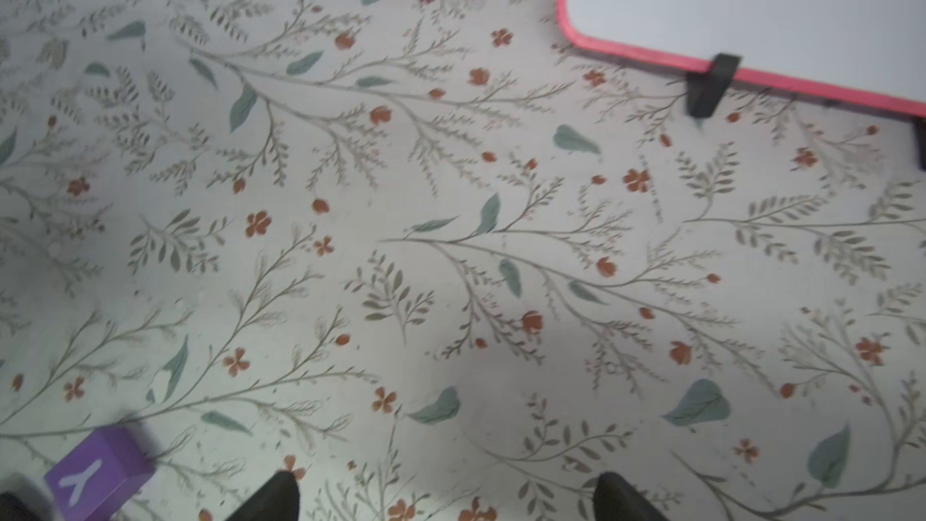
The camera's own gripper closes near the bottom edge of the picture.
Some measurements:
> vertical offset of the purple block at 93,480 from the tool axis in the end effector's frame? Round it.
In gripper coordinates, the vertical correction needed to align with the purple block at 93,480 is 5cm down.
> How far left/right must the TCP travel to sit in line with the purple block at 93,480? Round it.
With respect to the gripper tips, the lateral displacement of the purple block at 93,480 is 16cm to the left.
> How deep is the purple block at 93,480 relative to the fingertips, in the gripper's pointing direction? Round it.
In the pointing direction, the distance still to close between the jaws and the purple block at 93,480 is 4cm.
